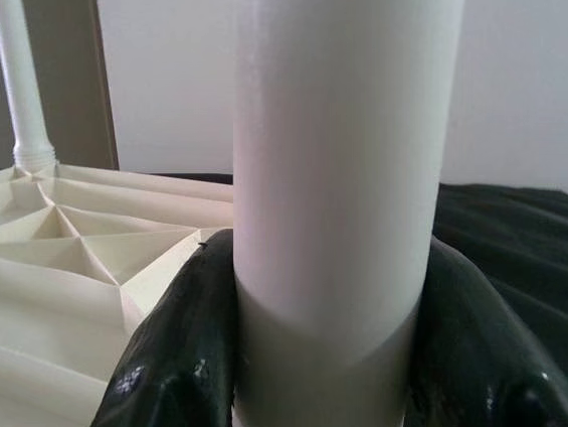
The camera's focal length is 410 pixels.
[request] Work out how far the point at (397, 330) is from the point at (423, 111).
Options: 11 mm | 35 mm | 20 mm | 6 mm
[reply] 35 mm
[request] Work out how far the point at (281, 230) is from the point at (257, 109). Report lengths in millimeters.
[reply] 18 mm
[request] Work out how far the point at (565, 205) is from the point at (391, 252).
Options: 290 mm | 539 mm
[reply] 539 mm
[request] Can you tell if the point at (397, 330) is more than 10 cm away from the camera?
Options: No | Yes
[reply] No
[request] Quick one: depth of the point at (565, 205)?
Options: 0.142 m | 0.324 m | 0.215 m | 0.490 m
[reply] 0.490 m
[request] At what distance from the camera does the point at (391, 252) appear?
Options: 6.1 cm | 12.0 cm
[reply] 6.1 cm
